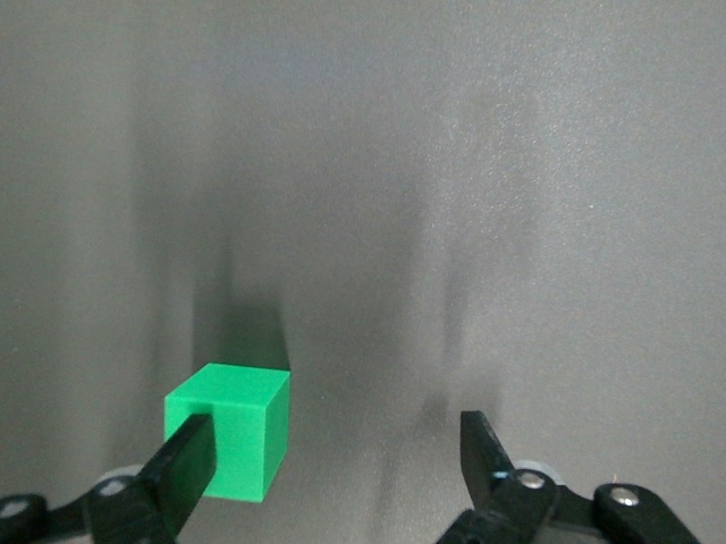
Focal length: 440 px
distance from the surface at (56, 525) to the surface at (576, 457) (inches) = 7
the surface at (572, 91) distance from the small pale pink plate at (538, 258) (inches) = no small pale pink plate visible
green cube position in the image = (233, 425)
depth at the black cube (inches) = not in view
